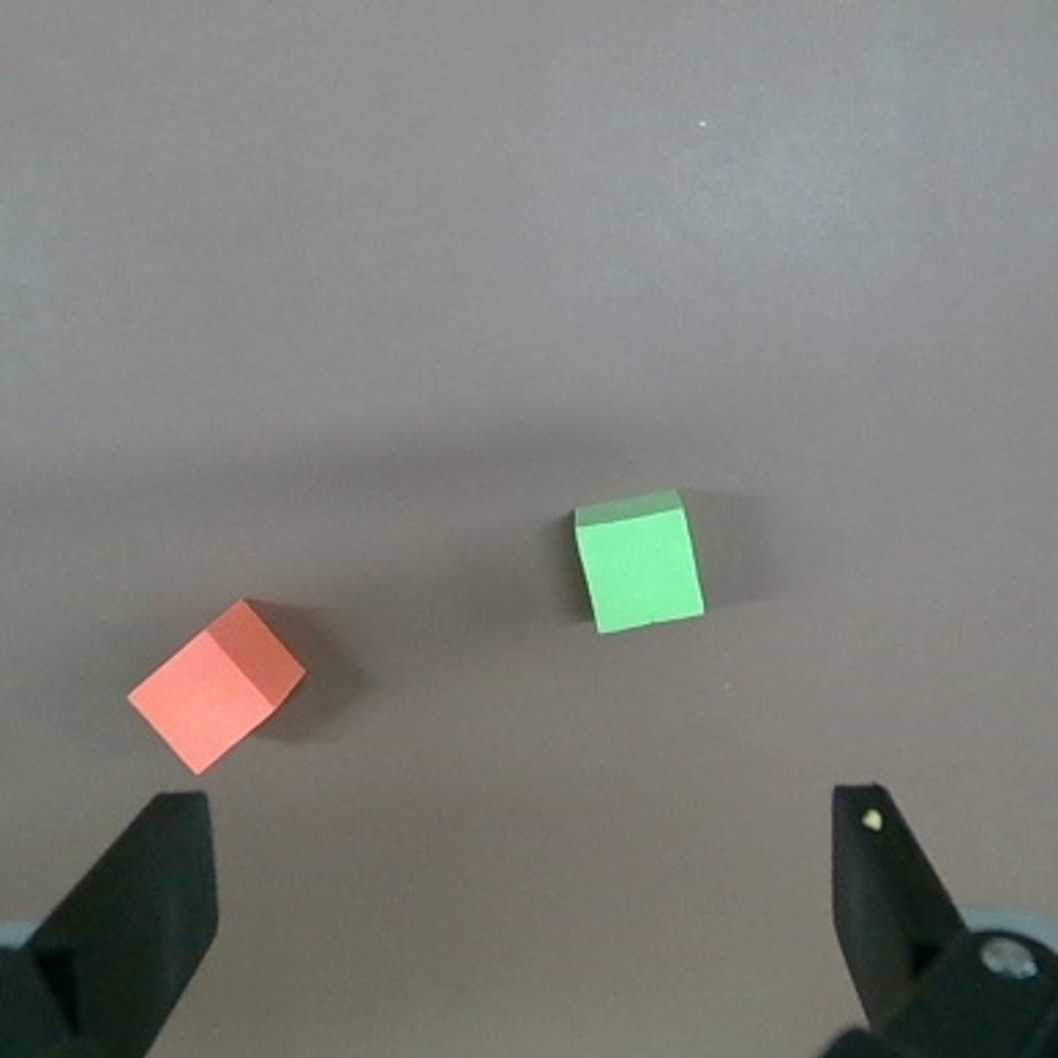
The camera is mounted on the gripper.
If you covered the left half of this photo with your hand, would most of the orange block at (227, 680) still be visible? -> No.
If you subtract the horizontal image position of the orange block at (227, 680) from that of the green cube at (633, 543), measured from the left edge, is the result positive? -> Yes.
